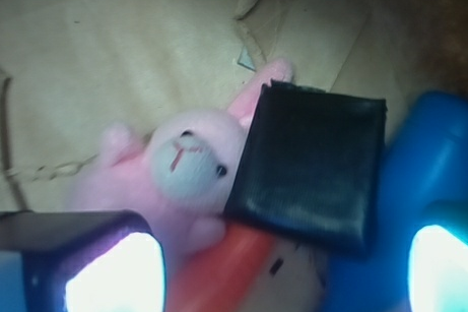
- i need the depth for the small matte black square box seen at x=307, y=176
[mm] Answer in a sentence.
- From the lens, the small matte black square box seen at x=307, y=176 is about 95 mm away.
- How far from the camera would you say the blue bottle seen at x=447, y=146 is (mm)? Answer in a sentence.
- The blue bottle seen at x=447, y=146 is at a depth of 105 mm.
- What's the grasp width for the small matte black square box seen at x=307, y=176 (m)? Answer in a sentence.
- The small matte black square box seen at x=307, y=176 measures 0.041 m across.
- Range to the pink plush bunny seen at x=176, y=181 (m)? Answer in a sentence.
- The pink plush bunny seen at x=176, y=181 sits 0.098 m from the camera.
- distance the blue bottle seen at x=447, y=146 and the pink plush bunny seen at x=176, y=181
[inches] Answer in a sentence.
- The estimated distance from the pink plush bunny seen at x=176, y=181 to the blue bottle seen at x=447, y=146 is 3.3 in.
